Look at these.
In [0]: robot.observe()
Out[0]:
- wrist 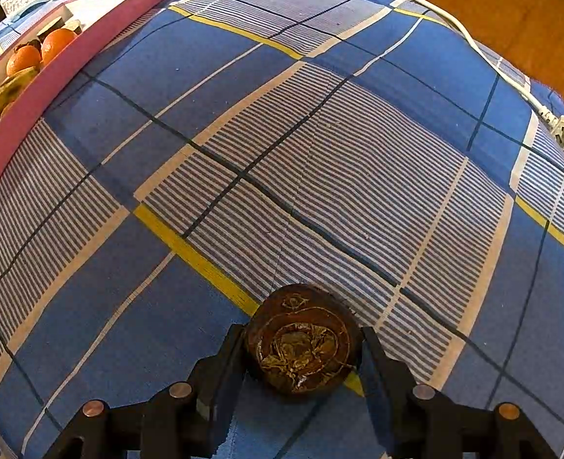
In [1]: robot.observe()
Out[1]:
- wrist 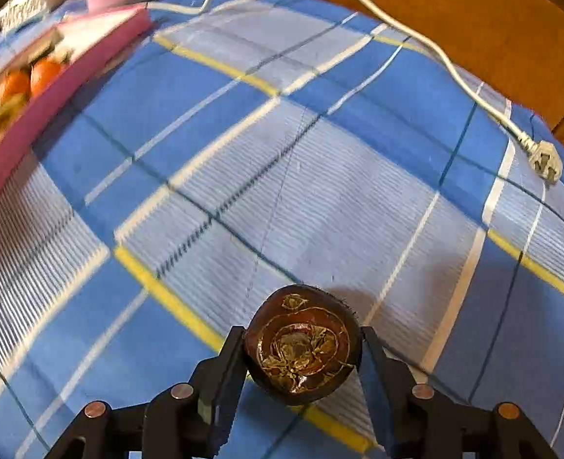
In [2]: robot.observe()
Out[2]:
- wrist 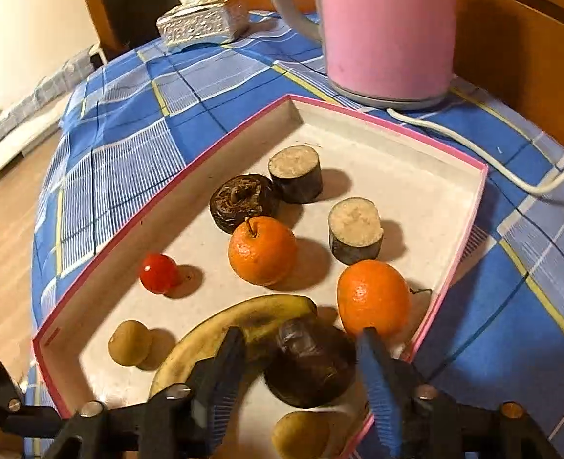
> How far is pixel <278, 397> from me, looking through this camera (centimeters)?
12.6 centimetres.
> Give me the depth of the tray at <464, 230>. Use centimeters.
15.3 centimetres.
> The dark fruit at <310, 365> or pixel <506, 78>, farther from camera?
Pixel <506, 78>.
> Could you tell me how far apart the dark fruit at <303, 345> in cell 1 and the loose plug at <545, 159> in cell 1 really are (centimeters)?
26.8 centimetres.
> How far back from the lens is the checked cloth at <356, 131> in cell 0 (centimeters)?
17.0 centimetres.
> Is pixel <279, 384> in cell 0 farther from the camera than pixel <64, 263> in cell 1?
No.
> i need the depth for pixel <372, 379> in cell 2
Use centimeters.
8.5 centimetres.
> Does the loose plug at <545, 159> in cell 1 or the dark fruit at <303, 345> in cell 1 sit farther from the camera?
The loose plug.
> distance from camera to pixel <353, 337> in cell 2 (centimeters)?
13.7 centimetres.
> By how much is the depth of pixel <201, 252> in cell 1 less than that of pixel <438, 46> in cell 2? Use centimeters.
6.8 centimetres.
